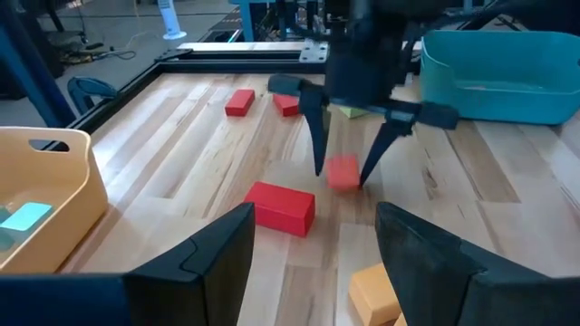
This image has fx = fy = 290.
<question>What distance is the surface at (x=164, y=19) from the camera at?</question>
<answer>354.4 cm.</answer>
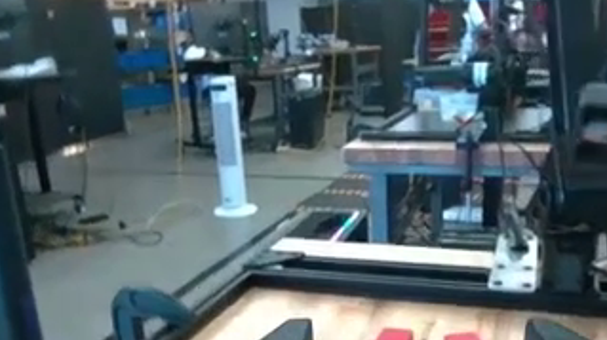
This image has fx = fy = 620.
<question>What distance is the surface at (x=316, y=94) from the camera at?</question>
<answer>572.7 cm.</answer>
